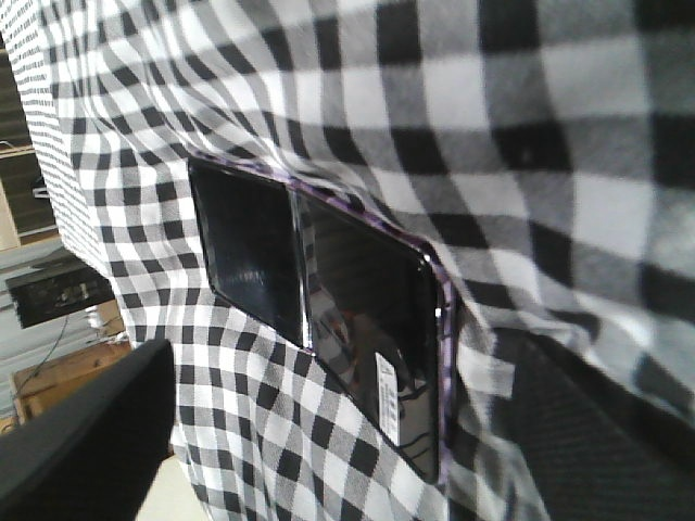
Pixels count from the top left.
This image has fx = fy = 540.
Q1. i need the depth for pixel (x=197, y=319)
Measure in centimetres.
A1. 30 centimetres.

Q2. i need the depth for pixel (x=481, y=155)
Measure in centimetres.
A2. 9 centimetres.

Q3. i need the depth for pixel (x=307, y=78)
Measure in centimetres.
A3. 10 centimetres.

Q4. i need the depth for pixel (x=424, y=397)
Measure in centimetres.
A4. 14 centimetres.

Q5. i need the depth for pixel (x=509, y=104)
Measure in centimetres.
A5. 8 centimetres.

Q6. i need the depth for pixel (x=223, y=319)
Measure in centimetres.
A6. 29 centimetres.

